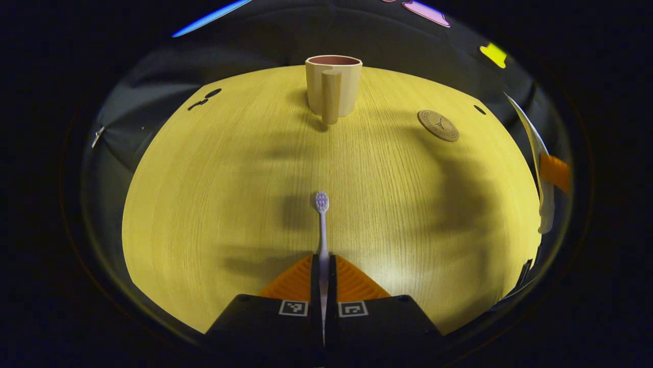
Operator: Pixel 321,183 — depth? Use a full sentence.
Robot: Pixel 321,183 is at a depth of 17.7 cm.
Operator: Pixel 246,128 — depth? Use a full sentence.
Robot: Pixel 246,128 is at a depth of 22.0 cm.
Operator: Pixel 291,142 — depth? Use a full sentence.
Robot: Pixel 291,142 is at a depth of 20.5 cm.
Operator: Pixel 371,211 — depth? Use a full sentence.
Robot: Pixel 371,211 is at a depth of 16.3 cm.
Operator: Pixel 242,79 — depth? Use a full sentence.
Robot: Pixel 242,79 is at a depth of 32.2 cm.
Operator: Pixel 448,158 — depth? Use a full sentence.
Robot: Pixel 448,158 is at a depth of 19.9 cm.
